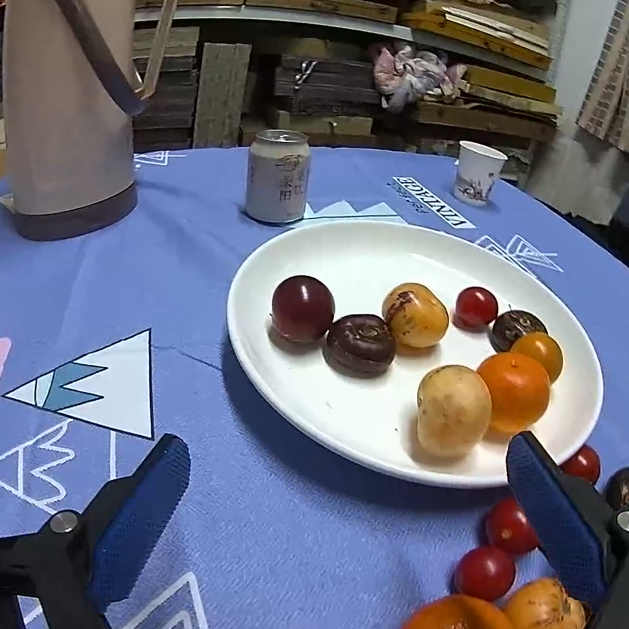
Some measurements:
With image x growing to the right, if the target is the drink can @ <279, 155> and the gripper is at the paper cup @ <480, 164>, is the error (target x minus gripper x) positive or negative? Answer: negative
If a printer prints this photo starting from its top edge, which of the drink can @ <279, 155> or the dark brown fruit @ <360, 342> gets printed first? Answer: the drink can
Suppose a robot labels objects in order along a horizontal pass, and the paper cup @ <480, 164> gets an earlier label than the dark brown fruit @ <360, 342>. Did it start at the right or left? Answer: right
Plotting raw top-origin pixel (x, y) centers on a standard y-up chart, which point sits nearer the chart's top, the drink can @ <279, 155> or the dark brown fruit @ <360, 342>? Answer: the dark brown fruit
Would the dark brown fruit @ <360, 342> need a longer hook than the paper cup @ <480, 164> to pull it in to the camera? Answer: no
